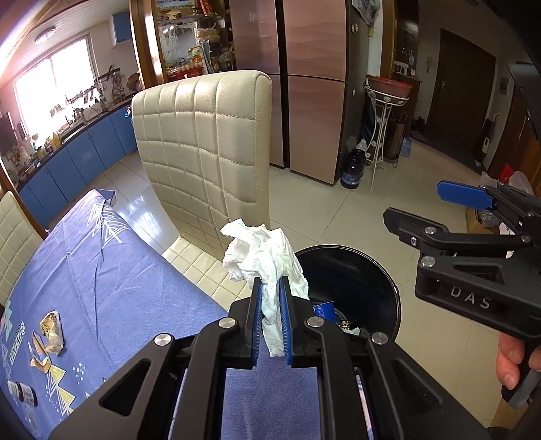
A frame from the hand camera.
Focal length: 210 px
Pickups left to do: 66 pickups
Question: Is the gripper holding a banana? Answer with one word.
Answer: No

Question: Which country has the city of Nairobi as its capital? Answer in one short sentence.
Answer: Nairobi is the capital of Kenya.

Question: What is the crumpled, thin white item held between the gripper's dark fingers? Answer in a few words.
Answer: A crumpled white tissue

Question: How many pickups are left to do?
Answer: There are 66 pickups left to do.

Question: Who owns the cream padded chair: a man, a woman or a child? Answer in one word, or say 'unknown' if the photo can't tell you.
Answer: Unknown

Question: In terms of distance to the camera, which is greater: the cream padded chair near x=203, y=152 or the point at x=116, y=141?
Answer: the point at x=116, y=141

